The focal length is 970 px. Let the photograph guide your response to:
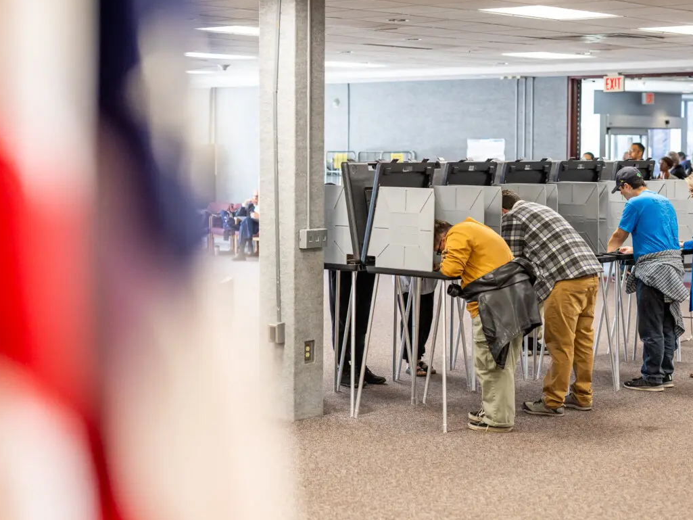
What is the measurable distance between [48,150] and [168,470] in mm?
200

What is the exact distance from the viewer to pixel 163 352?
1.83 feet

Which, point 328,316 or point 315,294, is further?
point 328,316

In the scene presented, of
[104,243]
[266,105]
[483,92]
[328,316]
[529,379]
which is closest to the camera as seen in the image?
[104,243]

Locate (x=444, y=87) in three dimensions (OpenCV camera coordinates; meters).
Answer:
(1.42, -2.49, 13.97)

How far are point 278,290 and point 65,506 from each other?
16.2 ft

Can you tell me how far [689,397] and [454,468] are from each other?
7.49 ft

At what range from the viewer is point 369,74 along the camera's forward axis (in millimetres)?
13612

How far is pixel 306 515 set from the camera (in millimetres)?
3667

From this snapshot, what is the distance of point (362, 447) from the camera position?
5.03 meters

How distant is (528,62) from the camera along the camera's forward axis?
39.0 feet

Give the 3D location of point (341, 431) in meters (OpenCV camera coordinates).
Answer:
(-0.03, 0.95, 5.35)

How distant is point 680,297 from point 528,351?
4.84ft

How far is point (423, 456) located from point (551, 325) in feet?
4.04

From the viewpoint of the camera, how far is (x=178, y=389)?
1.87ft

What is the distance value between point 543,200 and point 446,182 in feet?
2.25

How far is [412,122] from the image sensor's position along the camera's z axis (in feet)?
47.1

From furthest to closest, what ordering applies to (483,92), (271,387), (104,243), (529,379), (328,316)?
(483,92)
(328,316)
(529,379)
(271,387)
(104,243)

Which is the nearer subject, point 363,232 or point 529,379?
point 363,232

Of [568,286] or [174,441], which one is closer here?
[174,441]

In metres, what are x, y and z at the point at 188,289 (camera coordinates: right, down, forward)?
(-0.09, 0.02, 0.55)

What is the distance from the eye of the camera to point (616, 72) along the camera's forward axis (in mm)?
11934

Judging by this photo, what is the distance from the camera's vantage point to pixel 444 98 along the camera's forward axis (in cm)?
1401
